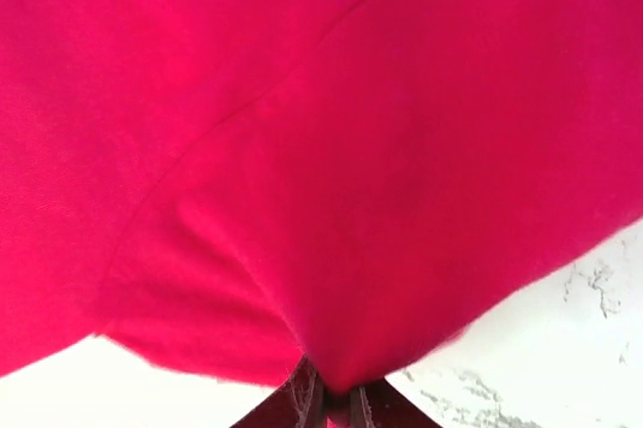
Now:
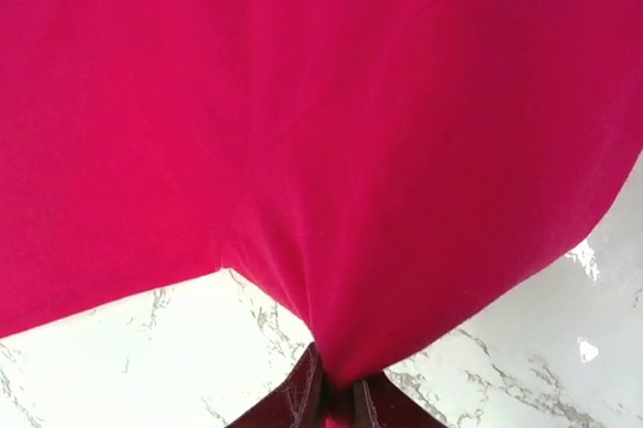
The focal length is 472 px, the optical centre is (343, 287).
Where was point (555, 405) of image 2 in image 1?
[498, 420]
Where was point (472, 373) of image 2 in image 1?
hidden
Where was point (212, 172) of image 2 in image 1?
[20, 226]
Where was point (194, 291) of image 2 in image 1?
[45, 372]
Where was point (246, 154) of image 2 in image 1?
[57, 197]
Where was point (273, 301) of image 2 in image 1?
[146, 366]
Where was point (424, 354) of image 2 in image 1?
hidden
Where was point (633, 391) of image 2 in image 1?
[578, 389]
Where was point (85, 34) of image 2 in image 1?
out of view
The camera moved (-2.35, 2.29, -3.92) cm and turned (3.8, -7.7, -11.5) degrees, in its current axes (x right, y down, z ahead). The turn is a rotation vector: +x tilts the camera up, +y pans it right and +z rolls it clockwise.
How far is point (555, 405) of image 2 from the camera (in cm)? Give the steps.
In image 1: (498, 420)
Lens distortion: small
Without the rotation = (498, 420) rotated by (-3.8, 7.7, 11.5) degrees = (540, 500)
Parallax in y = 500 − 405 = 95 px
Pixels from centre = 500 − 287 = 213 px
Depth = (focal length × move down − pixels from centre × move ahead) / parallax = (472 × 2.29 − 213 × (-3.92)) / 95 = (1080.88 − (-834.96)) / 95 = 1915.84 / 95 = 20.2 cm
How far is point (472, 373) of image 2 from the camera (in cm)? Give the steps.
In image 1: hidden, so can't triangulate
Depth ≈ 21.0 cm
